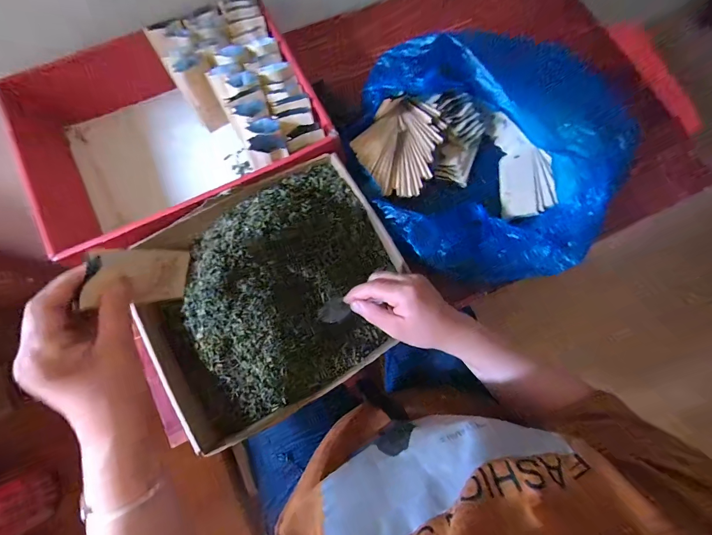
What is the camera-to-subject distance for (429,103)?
0.48 meters

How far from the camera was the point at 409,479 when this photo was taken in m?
0.28

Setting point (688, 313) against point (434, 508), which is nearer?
point (434, 508)

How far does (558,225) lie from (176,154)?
58.8cm

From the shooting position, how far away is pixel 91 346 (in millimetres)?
251

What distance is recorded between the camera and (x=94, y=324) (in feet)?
0.84

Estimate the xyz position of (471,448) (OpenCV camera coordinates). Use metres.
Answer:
(0.098, 0.154, 0.274)

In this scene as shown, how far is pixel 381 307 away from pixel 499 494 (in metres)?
0.19

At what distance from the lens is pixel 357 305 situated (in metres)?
0.37

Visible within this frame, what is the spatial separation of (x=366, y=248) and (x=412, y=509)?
0.30 metres

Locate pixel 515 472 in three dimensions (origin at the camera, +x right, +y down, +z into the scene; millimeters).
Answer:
(114, 147, 231)

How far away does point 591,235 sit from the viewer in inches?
16.88

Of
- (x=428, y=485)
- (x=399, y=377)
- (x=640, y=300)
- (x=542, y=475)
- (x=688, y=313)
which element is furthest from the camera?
(x=399, y=377)

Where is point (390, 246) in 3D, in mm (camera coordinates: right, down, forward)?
(46, -28, 430)

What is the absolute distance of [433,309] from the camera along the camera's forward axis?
1.162ft

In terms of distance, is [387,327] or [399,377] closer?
[387,327]

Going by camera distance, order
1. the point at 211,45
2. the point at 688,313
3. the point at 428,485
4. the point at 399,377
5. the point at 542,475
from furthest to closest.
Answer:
the point at 399,377
the point at 211,45
the point at 688,313
the point at 428,485
the point at 542,475

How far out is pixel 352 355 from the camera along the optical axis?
0.41 meters

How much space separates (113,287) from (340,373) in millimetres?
256

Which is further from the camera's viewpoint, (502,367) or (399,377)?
(399,377)

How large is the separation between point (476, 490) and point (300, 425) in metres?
0.37

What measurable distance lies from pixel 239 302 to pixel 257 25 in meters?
0.41

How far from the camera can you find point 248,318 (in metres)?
0.41
